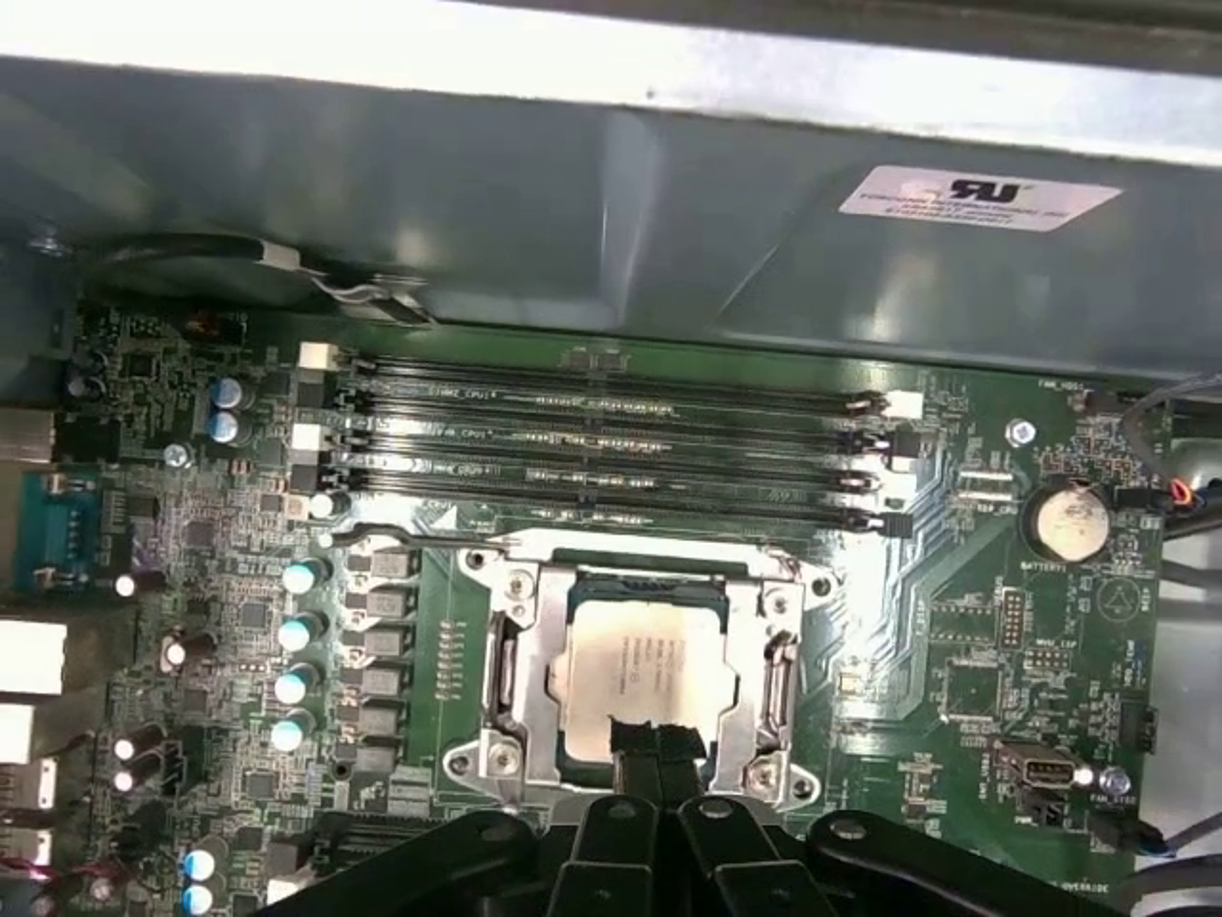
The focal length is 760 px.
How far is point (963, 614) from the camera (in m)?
0.211
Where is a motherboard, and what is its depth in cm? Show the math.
Pixel: (417, 554)
Opposite edges: (137, 613), (1152, 638)
Size in pixels = √((1152 − 137)² + (638 − 613)²) = 1015 px
Physical size ≈ 28.3 cm
Depth = focal length × physical size / size in pixels = 760 × 28.3 / 1015 = 21.2 cm
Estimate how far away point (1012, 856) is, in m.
0.212
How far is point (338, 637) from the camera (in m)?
0.207
